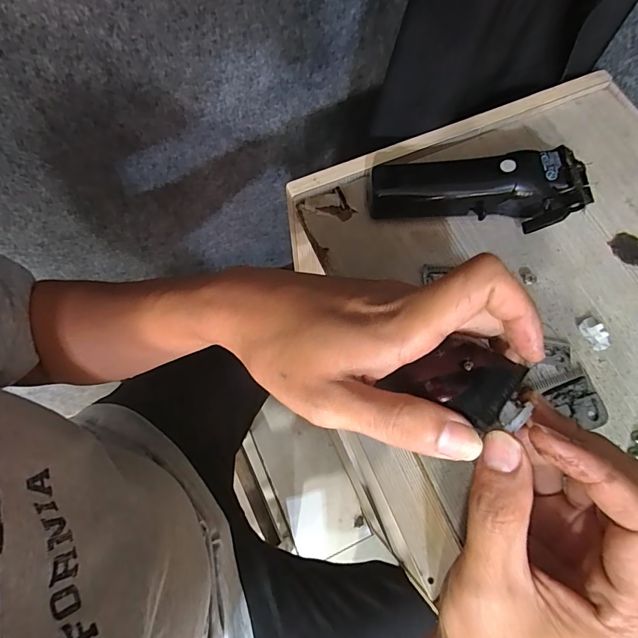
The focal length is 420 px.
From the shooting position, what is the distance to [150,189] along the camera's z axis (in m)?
0.529

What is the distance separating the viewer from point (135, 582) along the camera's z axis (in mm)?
312

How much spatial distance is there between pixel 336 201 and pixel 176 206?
1.084 feet

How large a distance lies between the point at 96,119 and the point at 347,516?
39.27 inches

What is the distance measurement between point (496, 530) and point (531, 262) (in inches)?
8.29

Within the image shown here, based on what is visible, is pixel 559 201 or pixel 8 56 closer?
pixel 559 201

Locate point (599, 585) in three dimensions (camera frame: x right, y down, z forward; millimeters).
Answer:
(110, 104, 163)

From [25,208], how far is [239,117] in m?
0.264

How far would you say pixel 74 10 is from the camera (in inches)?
12.99

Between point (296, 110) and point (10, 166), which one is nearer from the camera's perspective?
point (10, 166)

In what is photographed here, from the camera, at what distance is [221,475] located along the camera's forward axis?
0.580 metres

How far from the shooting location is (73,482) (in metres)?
0.307

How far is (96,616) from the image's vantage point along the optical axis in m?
0.266

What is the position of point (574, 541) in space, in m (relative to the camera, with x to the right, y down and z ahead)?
(0.119, 0.103, 0.194)

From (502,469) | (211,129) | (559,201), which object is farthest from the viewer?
(211,129)

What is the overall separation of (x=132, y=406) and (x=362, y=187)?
44.8 centimetres

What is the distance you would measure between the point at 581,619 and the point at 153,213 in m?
0.584

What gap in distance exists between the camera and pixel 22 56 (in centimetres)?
34.0

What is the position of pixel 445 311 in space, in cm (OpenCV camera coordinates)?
(5.3, -0.3, 17.3)

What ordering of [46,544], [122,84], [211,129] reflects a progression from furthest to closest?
[211,129]
[122,84]
[46,544]

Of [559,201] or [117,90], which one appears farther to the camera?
[117,90]

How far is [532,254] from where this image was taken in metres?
0.314

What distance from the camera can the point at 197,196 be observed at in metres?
0.578
